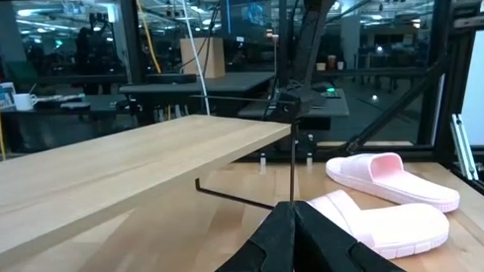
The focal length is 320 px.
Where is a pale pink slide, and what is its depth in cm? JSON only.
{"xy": [371, 173], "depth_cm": 58.4}
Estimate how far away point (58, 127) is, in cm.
293.6
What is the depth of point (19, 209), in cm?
22.9
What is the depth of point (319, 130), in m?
1.003
